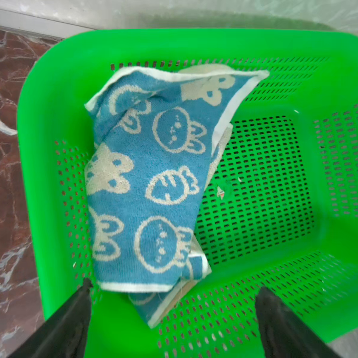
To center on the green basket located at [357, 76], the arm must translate right.
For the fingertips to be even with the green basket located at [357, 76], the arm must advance 0.196 meters.
